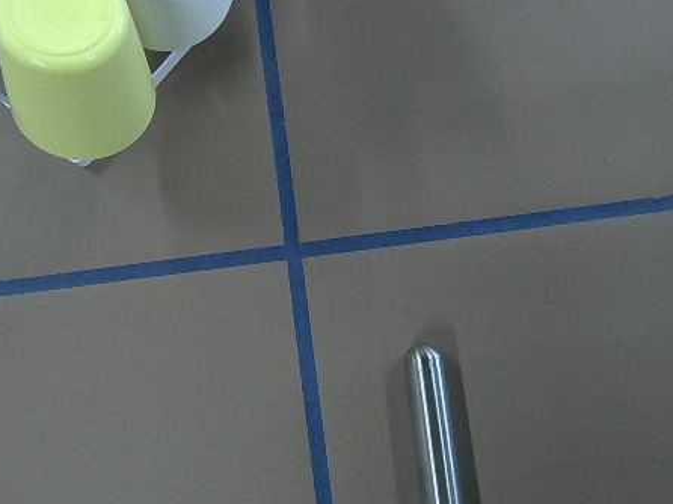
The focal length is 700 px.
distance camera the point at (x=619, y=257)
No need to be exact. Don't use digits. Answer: Eighteen inches
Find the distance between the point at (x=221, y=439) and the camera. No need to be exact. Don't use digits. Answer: Seventeen inches
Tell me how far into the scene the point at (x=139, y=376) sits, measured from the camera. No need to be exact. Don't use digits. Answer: Seventeen inches
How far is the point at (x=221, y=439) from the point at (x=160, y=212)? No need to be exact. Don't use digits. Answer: Six inches
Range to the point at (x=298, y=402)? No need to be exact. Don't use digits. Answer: Seventeen inches
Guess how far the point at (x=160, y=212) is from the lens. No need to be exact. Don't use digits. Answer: Eighteen inches
